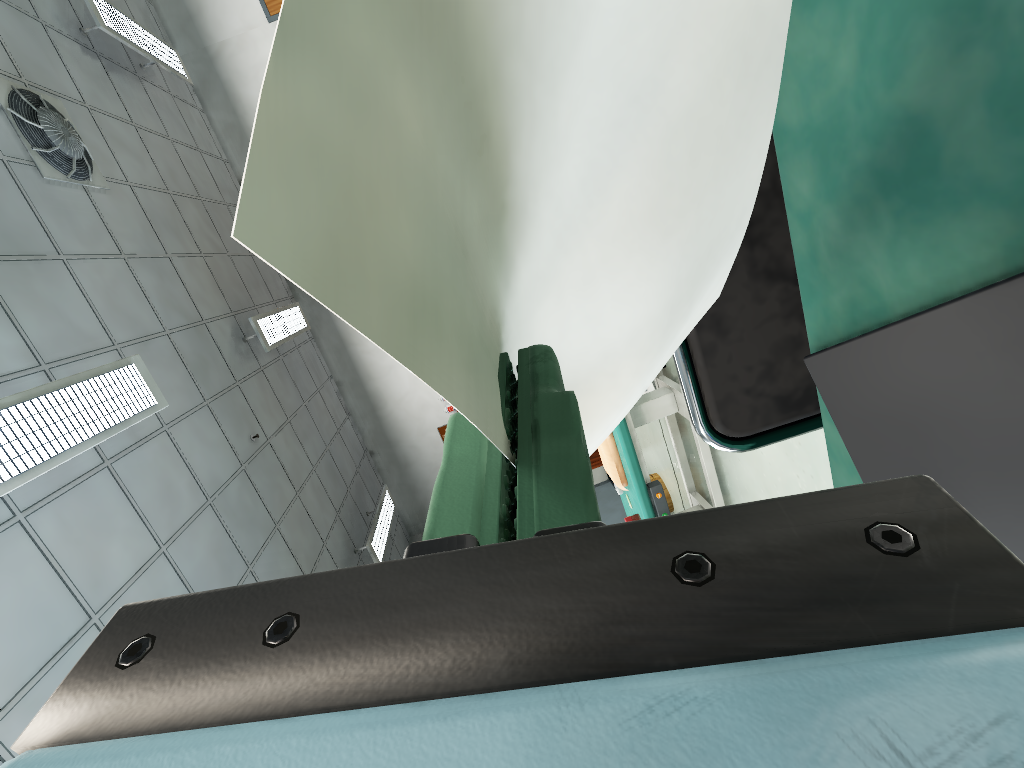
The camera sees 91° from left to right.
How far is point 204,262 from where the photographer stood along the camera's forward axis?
4816mm

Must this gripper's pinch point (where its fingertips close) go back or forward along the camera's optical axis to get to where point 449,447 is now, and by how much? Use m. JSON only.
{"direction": "back", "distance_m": 0.041}

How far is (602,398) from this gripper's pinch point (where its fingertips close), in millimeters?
93

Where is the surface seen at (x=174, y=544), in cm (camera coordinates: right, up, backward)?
(-209.4, -99.6, -312.7)

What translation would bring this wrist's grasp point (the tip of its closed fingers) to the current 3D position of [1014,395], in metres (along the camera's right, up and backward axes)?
(0.267, -0.008, -0.118)

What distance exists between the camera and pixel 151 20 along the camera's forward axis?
5690 millimetres

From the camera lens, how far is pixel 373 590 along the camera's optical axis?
6.5 cm

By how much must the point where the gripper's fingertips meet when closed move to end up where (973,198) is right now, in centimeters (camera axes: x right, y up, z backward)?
(24.0, 9.6, -11.3)

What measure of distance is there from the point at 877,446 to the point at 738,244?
226 millimetres

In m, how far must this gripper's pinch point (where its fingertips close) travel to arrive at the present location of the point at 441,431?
7.543

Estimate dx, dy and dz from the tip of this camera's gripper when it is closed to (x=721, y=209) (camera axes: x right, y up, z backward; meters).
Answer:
(0.090, 0.075, -0.069)

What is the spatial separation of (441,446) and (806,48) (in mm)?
7527

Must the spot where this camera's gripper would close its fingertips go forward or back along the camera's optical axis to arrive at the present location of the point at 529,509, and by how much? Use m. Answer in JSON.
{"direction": "back", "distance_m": 0.063}

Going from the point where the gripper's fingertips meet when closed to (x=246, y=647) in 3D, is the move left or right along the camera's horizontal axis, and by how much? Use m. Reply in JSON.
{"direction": "left", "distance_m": 0.035}

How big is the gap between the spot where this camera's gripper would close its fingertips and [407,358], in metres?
0.095

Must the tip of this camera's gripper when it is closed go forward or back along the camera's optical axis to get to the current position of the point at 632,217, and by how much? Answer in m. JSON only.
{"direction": "forward", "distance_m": 0.022}

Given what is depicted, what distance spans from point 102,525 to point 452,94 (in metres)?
3.478

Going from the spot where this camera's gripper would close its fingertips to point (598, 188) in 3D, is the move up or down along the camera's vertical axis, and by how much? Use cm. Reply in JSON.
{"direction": "up", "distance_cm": 5.9}

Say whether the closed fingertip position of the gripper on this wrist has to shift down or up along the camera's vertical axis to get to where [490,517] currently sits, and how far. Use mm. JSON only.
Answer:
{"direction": "down", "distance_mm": 26}

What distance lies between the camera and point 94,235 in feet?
11.347
